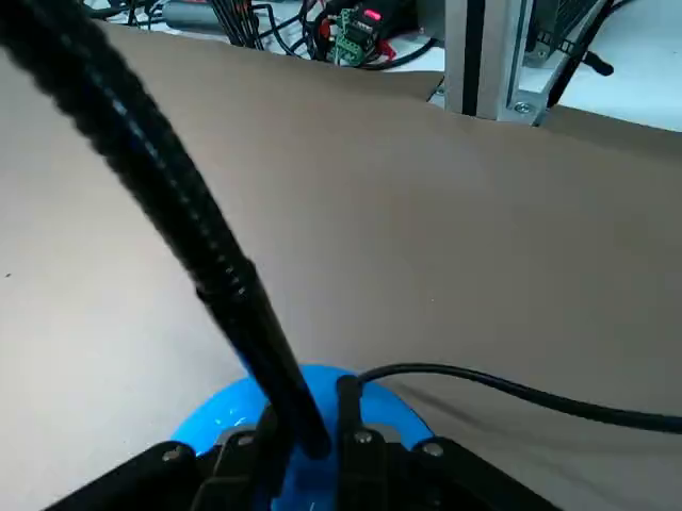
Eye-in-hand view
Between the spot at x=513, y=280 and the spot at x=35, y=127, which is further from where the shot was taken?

the spot at x=35, y=127

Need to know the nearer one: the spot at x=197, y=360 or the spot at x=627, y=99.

the spot at x=197, y=360

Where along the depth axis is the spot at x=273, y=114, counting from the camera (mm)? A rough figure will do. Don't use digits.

three hundred thirty-seven millimetres

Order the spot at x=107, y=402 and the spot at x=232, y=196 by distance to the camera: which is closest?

the spot at x=107, y=402

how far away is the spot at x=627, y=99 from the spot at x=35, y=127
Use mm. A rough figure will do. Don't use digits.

five hundred twelve millimetres

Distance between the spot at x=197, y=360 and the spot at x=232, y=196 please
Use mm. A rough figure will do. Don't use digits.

one hundred twenty millimetres

